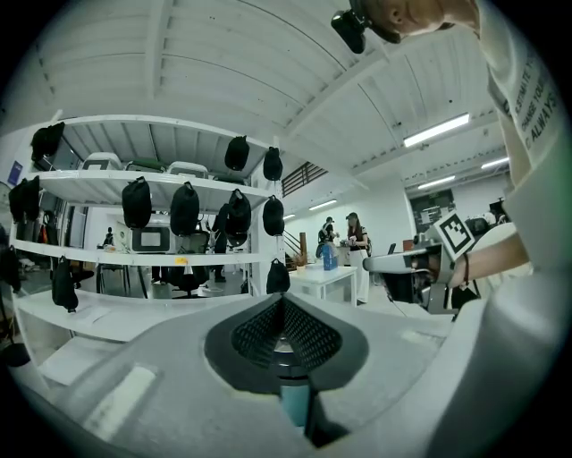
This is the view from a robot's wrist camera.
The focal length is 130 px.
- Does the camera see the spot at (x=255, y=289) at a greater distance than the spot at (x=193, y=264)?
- Yes.
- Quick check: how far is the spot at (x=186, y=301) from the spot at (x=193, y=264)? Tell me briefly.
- It comes to 0.651 metres.
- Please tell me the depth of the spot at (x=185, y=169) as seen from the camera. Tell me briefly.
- Roughly 0.781 metres from the viewpoint.
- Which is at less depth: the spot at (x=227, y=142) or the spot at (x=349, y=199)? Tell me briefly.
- It looks like the spot at (x=227, y=142) is nearer.
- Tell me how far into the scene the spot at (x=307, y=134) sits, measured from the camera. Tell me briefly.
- It's roughly 2.010 metres from the lens.
